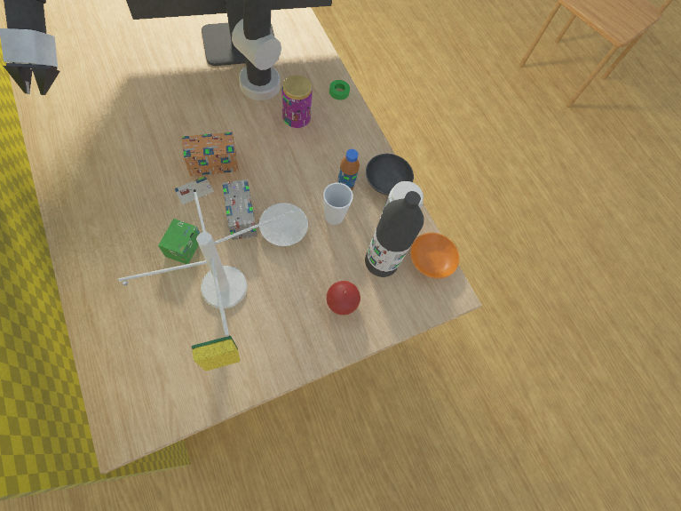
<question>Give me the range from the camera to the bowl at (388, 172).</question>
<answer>Around 122.5 centimetres</answer>
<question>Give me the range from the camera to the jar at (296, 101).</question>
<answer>Around 115.9 centimetres</answer>
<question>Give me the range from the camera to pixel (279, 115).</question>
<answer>Around 126.9 centimetres</answer>
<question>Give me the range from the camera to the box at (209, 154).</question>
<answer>Around 109.5 centimetres</answer>
